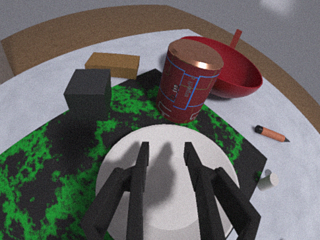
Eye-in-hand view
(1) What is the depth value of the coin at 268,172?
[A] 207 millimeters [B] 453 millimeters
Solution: [A] 207 millimeters
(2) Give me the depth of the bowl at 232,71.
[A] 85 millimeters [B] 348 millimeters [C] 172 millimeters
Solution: [B] 348 millimeters
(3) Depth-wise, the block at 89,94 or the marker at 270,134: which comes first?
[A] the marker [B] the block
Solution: [B] the block
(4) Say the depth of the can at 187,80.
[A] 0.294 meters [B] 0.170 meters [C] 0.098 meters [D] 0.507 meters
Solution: [B] 0.170 meters
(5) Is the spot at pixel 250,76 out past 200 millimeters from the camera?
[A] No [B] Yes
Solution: [B] Yes
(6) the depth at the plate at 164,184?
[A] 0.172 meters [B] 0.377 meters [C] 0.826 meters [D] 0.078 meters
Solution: [A] 0.172 meters
